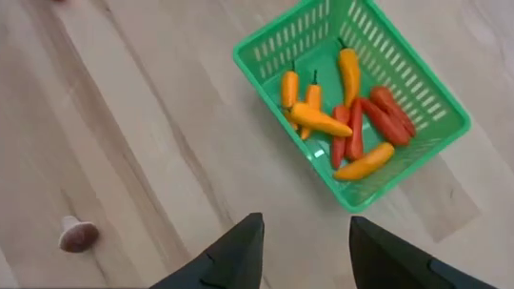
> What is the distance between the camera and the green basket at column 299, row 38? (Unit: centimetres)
26.1
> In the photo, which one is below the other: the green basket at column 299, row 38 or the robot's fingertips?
the robot's fingertips
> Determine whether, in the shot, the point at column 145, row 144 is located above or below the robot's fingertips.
above
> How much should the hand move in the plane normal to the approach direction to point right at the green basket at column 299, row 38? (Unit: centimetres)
right 0.4 and up 7.1
